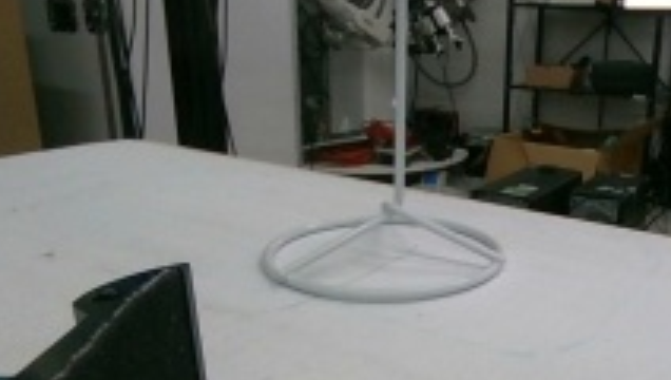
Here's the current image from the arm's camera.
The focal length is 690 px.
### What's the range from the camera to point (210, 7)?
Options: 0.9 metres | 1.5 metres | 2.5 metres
1.5 metres

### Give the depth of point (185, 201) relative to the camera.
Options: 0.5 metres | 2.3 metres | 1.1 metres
0.5 metres

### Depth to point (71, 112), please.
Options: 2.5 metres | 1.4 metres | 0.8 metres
2.5 metres

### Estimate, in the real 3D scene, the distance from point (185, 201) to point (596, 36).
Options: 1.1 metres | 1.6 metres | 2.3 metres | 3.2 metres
3.2 metres

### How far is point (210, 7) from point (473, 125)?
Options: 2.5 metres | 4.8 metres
2.5 metres

